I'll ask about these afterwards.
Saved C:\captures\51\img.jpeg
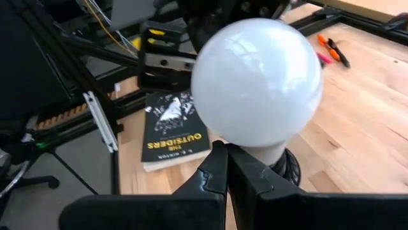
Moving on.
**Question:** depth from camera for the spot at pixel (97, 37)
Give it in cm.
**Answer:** 289.0

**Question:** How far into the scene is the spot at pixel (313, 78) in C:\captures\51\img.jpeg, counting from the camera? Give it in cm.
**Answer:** 8.6

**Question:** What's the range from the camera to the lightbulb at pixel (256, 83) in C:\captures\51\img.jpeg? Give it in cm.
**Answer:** 8.2

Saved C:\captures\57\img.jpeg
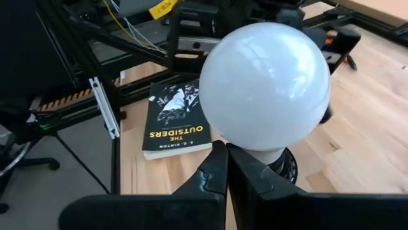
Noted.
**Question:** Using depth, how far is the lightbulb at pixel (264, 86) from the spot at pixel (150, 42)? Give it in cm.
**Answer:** 272.0

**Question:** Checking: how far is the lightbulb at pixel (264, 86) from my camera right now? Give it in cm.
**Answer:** 8.2

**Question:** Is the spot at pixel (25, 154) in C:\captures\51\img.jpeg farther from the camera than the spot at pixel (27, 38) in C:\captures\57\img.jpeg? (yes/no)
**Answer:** no

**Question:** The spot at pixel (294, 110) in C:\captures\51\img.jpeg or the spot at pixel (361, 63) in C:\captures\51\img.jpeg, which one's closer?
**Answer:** spot at pixel (294, 110) in C:\captures\51\img.jpeg

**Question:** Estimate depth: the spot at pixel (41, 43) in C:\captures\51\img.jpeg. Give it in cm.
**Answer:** 39.5

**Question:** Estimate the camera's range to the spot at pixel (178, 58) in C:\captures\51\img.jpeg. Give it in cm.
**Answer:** 17.6

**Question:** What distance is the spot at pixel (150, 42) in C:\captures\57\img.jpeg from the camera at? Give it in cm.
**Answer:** 254.0

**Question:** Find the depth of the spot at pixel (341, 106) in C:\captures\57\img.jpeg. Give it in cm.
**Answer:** 42.0

